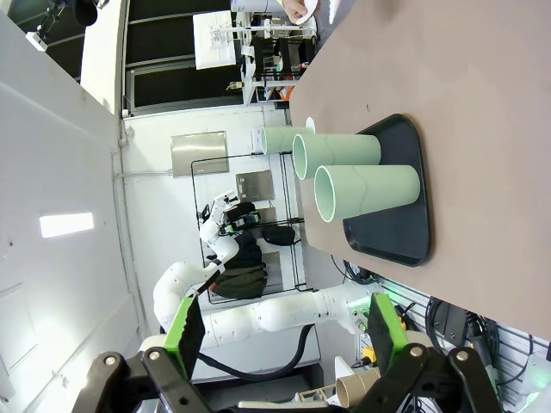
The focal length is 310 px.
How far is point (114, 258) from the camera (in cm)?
333.3
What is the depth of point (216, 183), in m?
4.204
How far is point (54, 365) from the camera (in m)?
1.608
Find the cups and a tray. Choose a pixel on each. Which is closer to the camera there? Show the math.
Cups: at (366, 192), depth ≈ 44.3 cm
Tray: at (396, 233), depth ≈ 56.6 cm
Comparison: 44.3 < 56.6
Closer to the camera: cups
